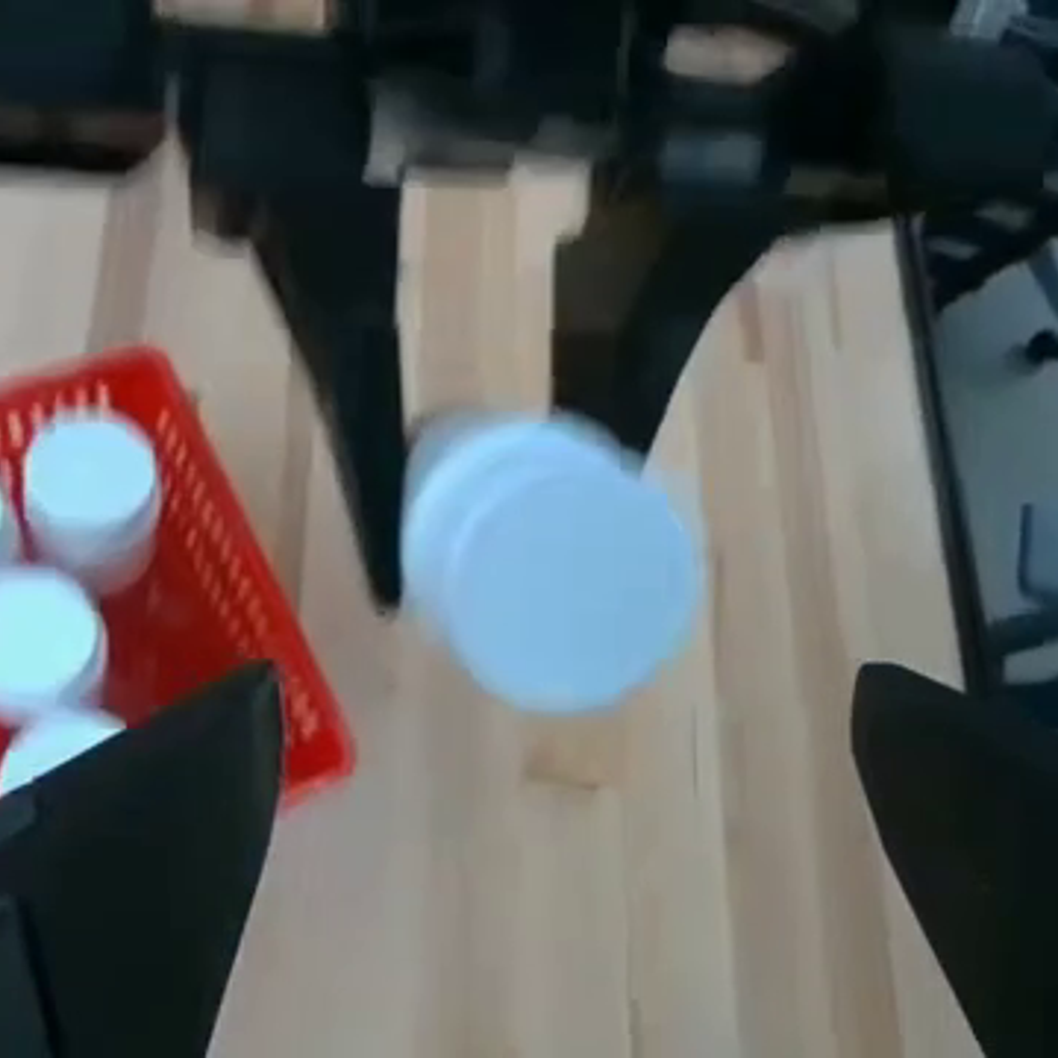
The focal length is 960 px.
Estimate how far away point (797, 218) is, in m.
0.151
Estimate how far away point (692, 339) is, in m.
0.165
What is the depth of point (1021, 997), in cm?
7.9
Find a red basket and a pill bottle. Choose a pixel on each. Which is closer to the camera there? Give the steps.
Red basket: pixel (201, 618), depth ≈ 33.7 cm
Pill bottle: pixel (30, 630), depth ≈ 25.2 cm
Depths: 25.2 < 33.7
Closer to the camera: pill bottle
